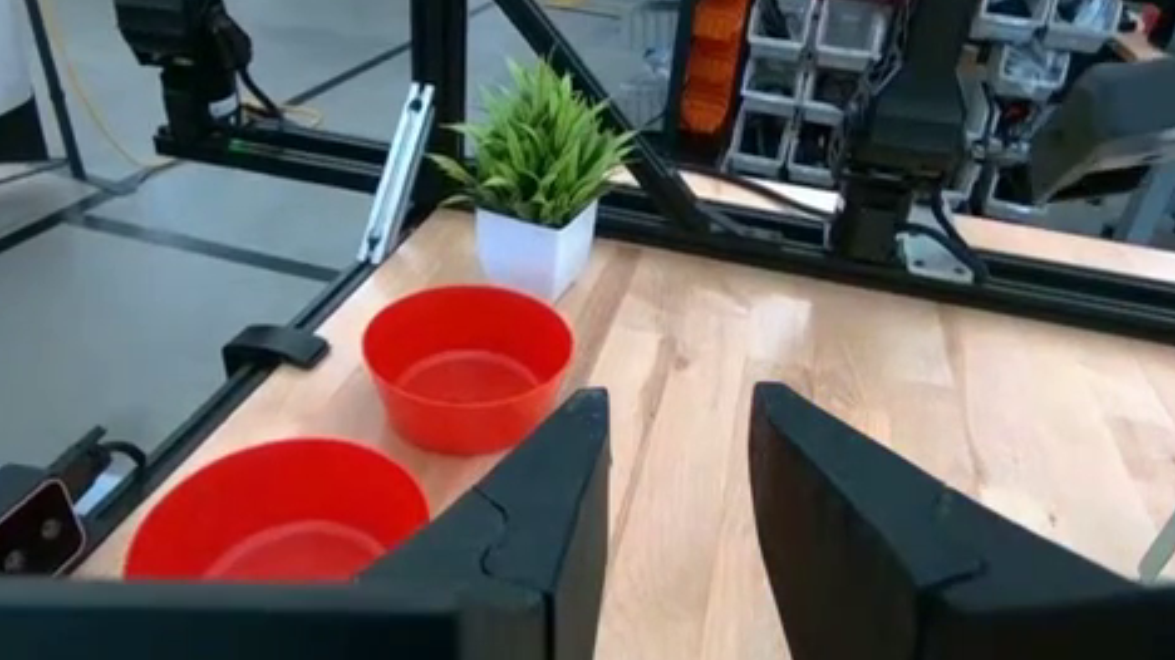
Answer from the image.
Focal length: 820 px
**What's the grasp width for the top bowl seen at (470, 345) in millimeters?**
About 113 mm across.

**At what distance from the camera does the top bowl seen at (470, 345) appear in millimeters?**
520 mm or so.

